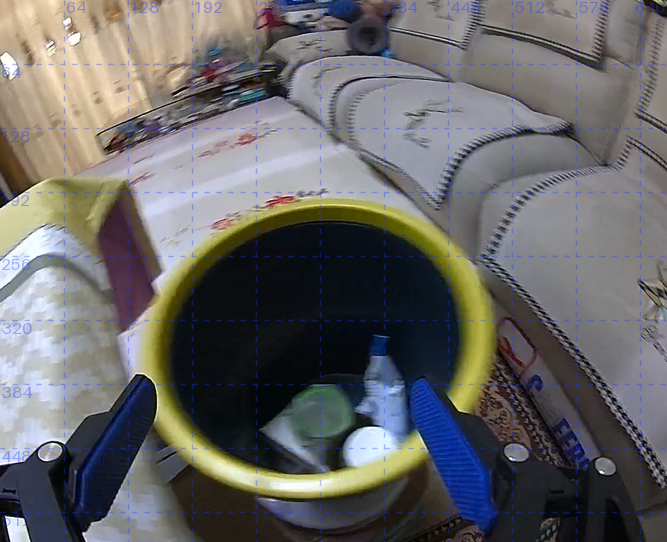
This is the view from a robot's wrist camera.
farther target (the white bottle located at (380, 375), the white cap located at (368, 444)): the white bottle
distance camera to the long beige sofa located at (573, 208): 23.4 inches
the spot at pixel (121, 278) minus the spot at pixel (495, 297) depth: -13.0 inches
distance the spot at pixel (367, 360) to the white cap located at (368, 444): 4.3 inches
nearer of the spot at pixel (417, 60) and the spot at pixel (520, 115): the spot at pixel (520, 115)
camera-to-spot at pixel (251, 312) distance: 12.9 inches
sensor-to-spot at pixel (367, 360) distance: 15.2 inches
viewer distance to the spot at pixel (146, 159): 72.3 inches
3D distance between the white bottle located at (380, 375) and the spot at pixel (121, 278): 16.8 inches
